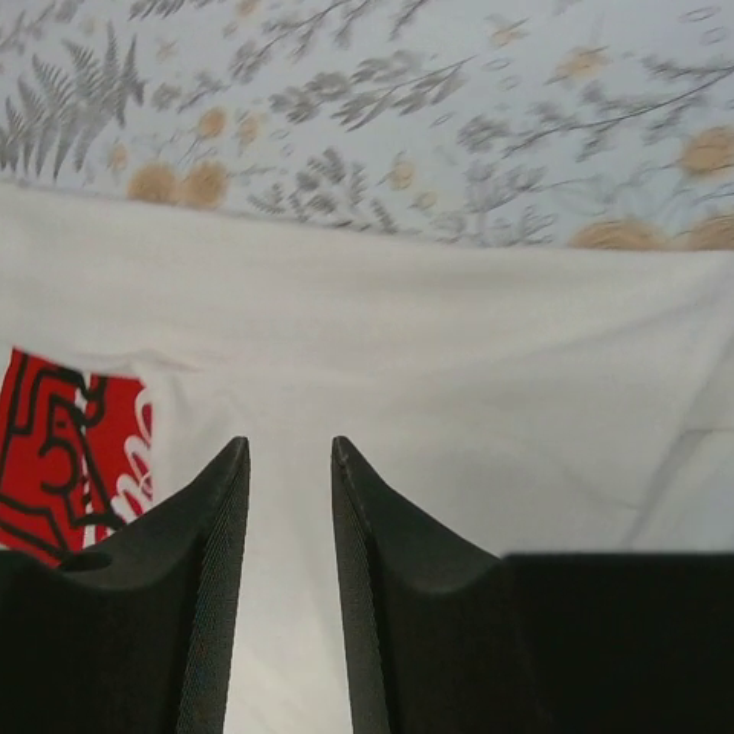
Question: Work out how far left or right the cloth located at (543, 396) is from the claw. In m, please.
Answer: Right 0.109 m

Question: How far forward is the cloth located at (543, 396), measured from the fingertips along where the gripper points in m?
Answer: Approx. 0.078 m

